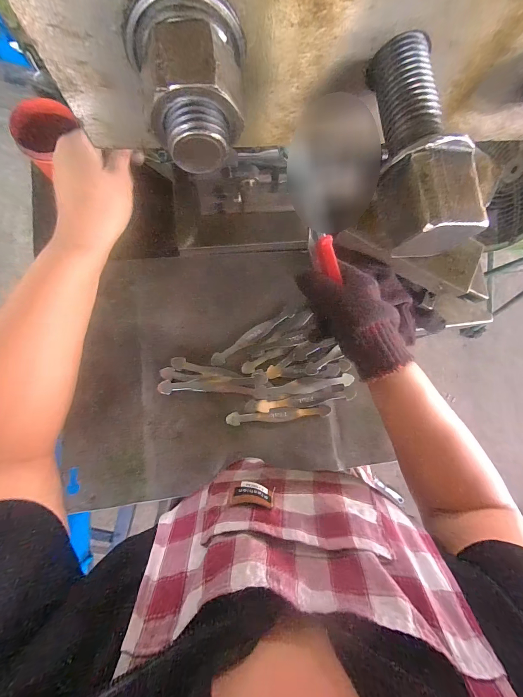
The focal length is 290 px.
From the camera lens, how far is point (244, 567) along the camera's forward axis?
0.21 metres

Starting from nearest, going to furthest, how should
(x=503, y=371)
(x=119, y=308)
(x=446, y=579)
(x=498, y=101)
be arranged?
(x=498, y=101) → (x=446, y=579) → (x=119, y=308) → (x=503, y=371)

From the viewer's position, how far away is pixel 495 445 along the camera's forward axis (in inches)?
51.01

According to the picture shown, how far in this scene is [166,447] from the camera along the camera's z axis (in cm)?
38.9

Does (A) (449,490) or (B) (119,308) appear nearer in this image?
(A) (449,490)

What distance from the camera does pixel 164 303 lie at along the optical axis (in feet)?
1.43

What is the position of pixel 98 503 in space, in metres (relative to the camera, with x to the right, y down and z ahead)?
(-0.194, 0.183, 0.360)

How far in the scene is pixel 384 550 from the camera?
227 millimetres

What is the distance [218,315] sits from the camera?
455 mm

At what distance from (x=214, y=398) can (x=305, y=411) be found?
129 millimetres

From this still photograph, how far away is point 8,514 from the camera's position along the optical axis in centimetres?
21.9

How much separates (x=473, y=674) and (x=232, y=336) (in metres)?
0.39

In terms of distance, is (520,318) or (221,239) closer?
(221,239)

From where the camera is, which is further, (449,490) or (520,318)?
(520,318)

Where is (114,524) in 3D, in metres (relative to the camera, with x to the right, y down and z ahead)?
(-0.289, 0.344, 0.594)

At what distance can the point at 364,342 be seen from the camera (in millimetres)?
284

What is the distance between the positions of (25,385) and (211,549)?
195 millimetres

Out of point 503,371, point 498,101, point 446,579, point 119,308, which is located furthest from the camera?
point 503,371

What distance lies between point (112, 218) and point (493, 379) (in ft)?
5.11

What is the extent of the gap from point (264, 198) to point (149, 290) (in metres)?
0.21

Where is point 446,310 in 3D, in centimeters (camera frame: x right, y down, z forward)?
(30.2, -6.4, 47.7)

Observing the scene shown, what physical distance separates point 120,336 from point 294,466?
29.3cm

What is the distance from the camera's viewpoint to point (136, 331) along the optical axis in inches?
16.33
